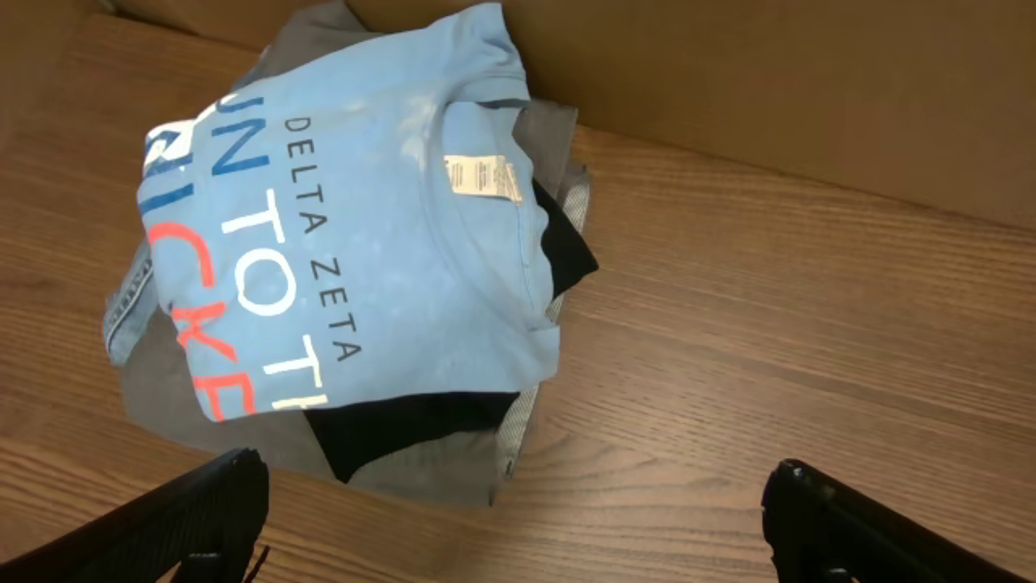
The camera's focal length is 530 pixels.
Were the grey garment at [441, 472] and the T-shirt at [353, 280] placed side by side, the wider one would be the T-shirt.
the on-screen vertical direction for getting the grey garment at [441, 472] to the T-shirt at [353, 280] is up
To be horizontally centred in the photo, the T-shirt at [353, 280] would need to move right.
